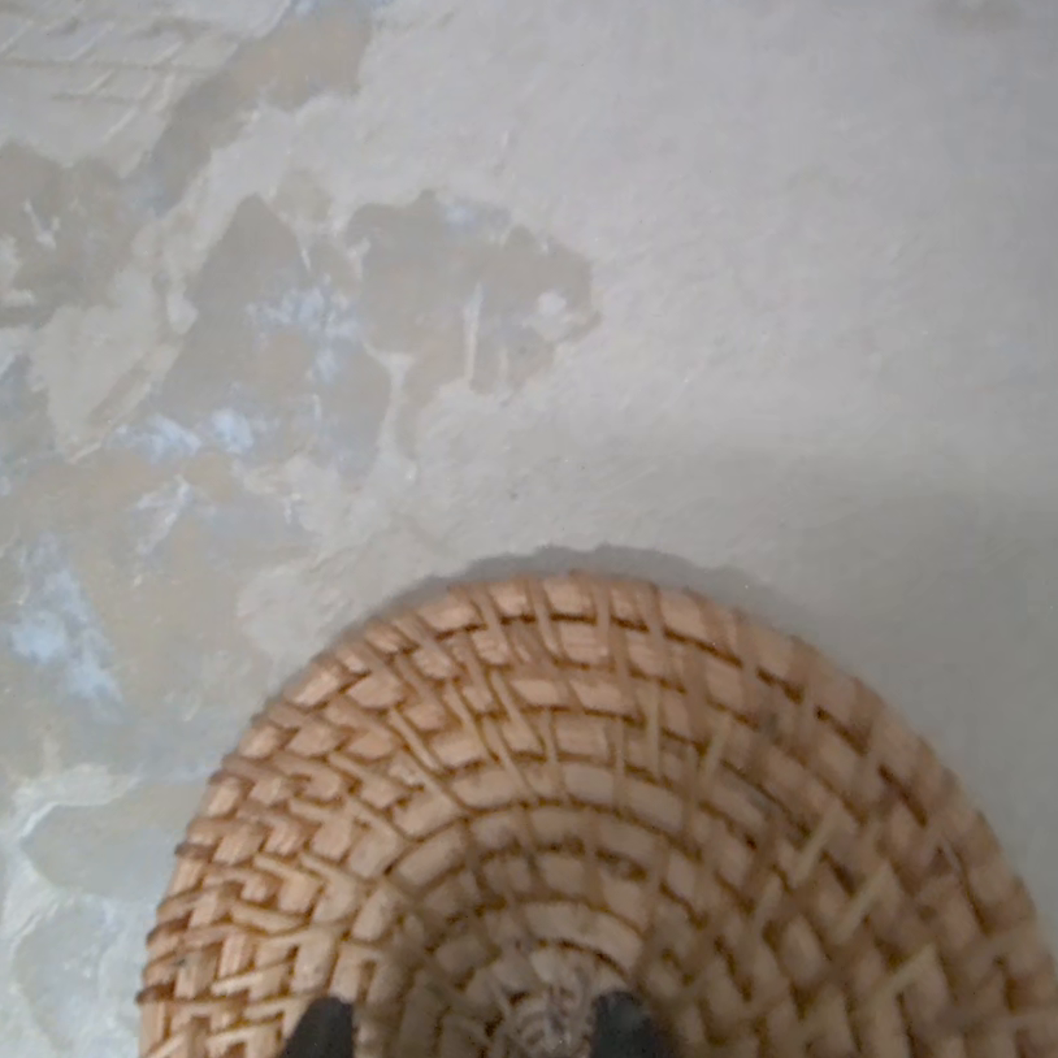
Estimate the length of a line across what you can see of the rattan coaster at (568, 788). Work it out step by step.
Real size ~ 10.3 cm
Opposite edges: (147, 965), (1052, 959)
Size in the image = sqrt((1052 - 147)**2 + (965 - 959)**2) = 905 px
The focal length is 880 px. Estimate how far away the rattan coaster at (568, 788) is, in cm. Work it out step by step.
Depth = focal length * real size / size in the image = 880 * 10.3 / 905 = 10.0 cm
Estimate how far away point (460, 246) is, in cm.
12.1
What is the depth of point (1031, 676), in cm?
9.6
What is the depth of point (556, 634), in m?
0.10
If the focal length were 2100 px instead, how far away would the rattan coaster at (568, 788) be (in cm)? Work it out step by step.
Depth = focal length * real size / size in the image = 2100 * 10.3 / 905 = 23.9 cm
